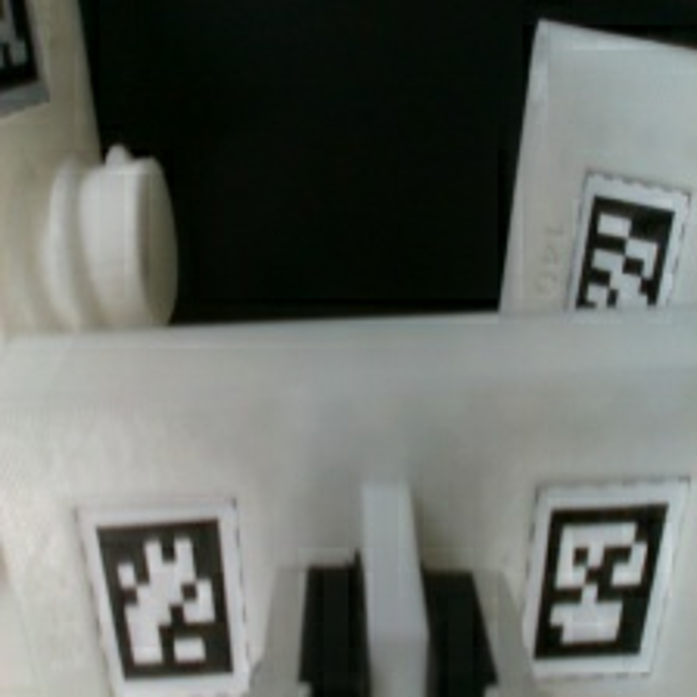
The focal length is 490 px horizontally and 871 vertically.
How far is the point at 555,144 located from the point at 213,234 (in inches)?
3.50

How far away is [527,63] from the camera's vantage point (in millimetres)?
124

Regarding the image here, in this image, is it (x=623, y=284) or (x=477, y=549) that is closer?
(x=477, y=549)

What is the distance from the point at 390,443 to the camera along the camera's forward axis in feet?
0.242

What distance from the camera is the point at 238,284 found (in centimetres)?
13.8

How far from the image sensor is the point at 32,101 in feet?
0.342

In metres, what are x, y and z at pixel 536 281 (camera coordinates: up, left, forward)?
(0.009, -0.046, 0.124)

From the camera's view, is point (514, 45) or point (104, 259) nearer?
point (104, 259)

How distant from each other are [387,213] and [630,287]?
0.202 feet

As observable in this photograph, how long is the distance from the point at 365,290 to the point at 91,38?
7.9cm

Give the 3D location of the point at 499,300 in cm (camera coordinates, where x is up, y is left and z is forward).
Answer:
(0.7, -4.0, 13.5)

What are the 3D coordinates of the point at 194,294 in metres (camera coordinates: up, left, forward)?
(0.008, 0.045, 0.139)

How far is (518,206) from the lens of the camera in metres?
0.125

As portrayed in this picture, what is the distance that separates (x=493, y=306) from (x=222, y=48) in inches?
3.22

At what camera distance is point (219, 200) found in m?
0.133

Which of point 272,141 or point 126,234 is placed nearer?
point 126,234

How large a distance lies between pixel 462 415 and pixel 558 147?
6.3 centimetres

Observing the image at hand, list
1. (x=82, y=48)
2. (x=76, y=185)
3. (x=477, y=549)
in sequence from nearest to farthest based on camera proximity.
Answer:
(x=477, y=549)
(x=76, y=185)
(x=82, y=48)

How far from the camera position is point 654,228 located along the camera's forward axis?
4.70 inches

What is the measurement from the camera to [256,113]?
0.420 feet

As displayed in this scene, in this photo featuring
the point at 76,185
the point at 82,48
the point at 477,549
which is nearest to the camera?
the point at 477,549

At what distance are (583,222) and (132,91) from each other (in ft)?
0.378

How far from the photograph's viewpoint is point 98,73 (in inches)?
4.99
